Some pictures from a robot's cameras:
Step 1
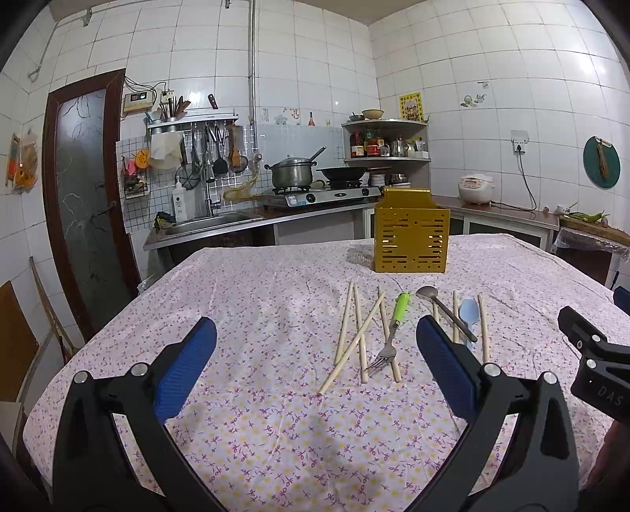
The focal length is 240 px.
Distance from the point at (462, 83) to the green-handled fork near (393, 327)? 2.09 meters
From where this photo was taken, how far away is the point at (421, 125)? 1.75 meters
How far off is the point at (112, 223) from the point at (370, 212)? 1.66 meters
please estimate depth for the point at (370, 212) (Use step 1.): 1.49 meters
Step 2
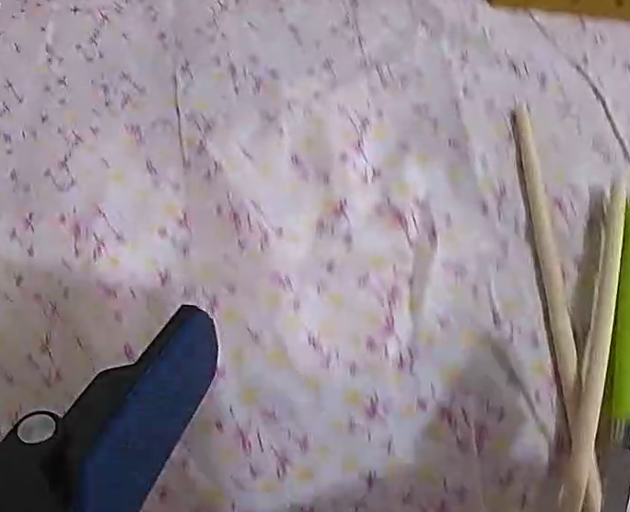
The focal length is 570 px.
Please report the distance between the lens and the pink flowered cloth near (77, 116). 0.20 meters
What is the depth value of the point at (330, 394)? 0.16 meters
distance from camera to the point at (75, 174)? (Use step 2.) 0.19 meters
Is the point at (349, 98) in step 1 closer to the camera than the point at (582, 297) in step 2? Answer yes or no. no
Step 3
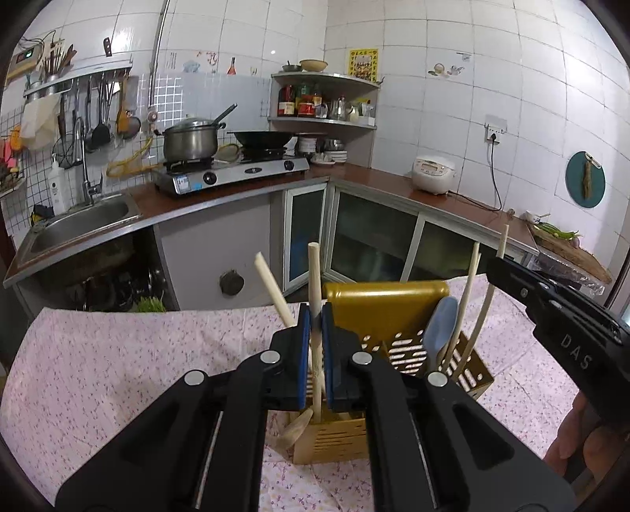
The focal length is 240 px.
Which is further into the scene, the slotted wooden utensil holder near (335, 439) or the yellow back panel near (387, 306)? the yellow back panel
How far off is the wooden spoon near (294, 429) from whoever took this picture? 0.10 meters
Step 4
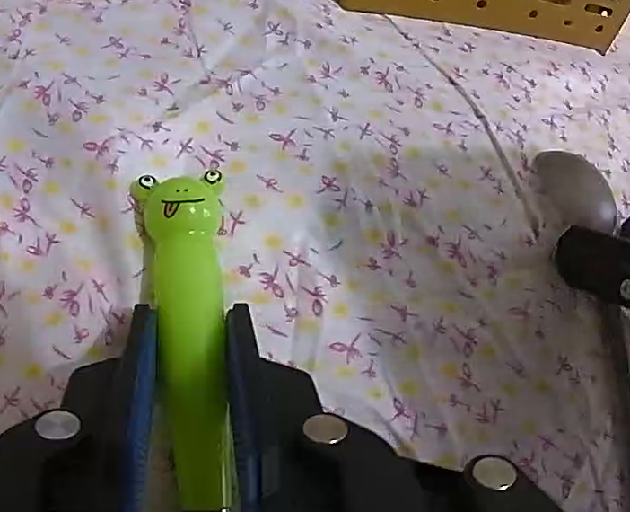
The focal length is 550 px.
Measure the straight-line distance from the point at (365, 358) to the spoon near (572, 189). 0.10 meters
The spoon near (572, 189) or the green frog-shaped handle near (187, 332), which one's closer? the green frog-shaped handle
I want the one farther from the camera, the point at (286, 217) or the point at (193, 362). the point at (286, 217)
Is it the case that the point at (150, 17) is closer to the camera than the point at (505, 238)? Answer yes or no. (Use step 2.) no
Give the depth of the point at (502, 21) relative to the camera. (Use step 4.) 0.22 meters
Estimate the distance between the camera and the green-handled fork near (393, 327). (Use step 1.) 0.30 meters
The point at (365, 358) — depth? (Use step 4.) 0.14 meters
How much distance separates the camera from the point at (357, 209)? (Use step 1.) 1.48 meters
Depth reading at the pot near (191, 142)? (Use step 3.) 0.81 meters
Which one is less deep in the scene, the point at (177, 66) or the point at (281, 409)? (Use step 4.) the point at (281, 409)
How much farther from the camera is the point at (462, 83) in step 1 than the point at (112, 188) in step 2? 1.15 meters
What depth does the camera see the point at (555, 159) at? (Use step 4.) 0.19 meters
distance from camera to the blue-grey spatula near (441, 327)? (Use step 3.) 0.18 meters
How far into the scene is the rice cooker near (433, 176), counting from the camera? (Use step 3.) 1.10 meters
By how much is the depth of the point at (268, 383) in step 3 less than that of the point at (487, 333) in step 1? 0.18 meters
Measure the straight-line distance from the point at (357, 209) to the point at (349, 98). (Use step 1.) 1.21 meters
